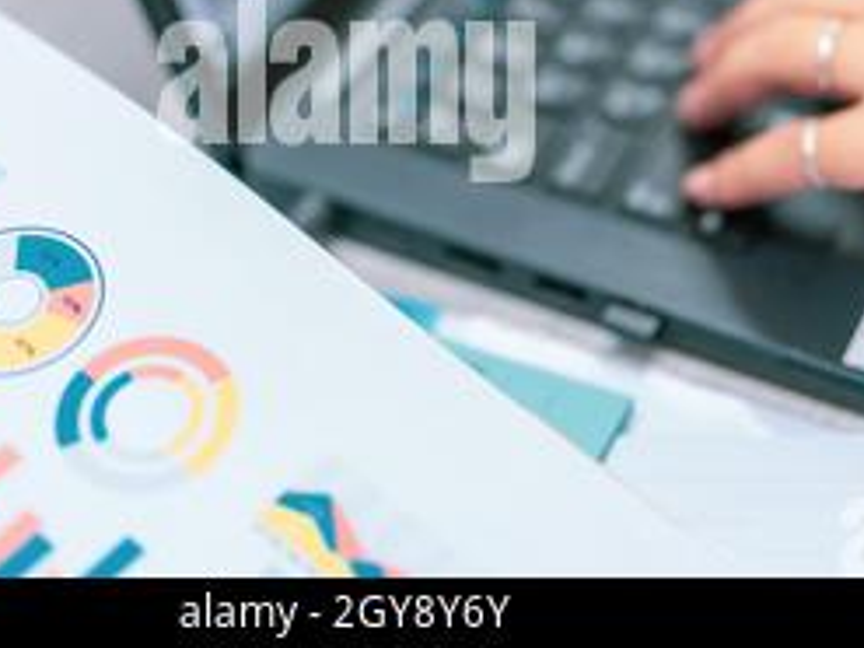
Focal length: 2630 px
How far does the keyboard key at [659, 180] extend at its longest?
(A) 2.7 centimeters
(B) 0.6 centimeters
(C) 1.0 centimeters
(D) 1.7 centimeters
Answer:
A
need width of the keyboard key at [659, 180]
(A) 3.4 centimeters
(B) 7.4 centimeters
(C) 1.6 centimeters
Answer:
C
